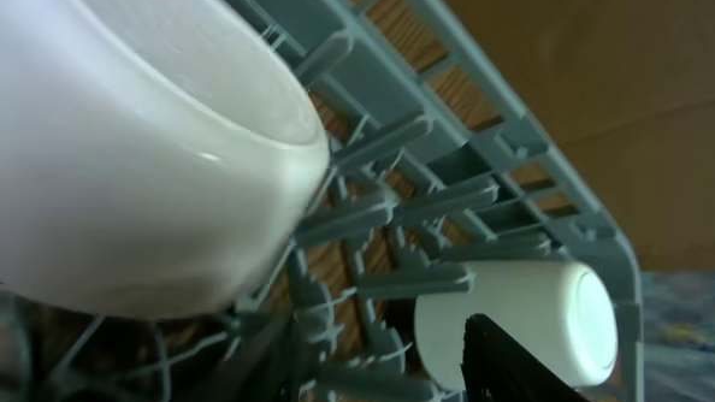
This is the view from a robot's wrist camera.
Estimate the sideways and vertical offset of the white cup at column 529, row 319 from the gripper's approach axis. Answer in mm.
71 mm to the right, 64 mm down
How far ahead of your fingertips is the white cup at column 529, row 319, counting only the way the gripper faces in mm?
75 mm
